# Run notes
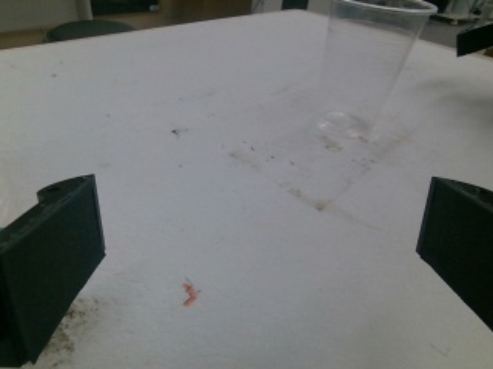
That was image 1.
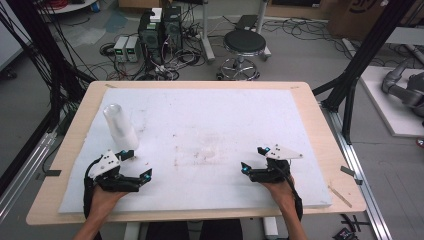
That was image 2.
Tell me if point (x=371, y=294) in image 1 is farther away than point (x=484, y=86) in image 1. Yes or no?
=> no
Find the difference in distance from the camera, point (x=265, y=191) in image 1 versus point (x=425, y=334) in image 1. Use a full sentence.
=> The depth of point (x=265, y=191) in image 1 exceeds that of point (x=425, y=334) in image 1 by 62mm.
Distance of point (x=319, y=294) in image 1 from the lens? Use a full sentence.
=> The depth of point (x=319, y=294) in image 1 is 149mm.
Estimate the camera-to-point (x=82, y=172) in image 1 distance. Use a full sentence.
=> Point (x=82, y=172) in image 1 is at a depth of 195mm.
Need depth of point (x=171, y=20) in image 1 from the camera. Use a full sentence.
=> Looking through the camera, point (x=171, y=20) in image 1 is about 2685mm away.
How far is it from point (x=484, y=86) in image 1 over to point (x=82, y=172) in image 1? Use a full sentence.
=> Taking depth into account, point (x=484, y=86) in image 1 and point (x=82, y=172) in image 1 are 455mm apart.
